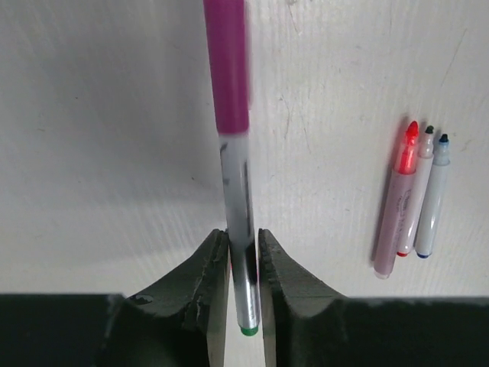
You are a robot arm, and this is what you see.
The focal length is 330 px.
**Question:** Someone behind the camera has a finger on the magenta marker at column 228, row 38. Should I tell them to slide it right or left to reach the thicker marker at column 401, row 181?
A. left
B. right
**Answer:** B

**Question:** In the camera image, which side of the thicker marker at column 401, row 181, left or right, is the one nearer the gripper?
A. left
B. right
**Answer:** A

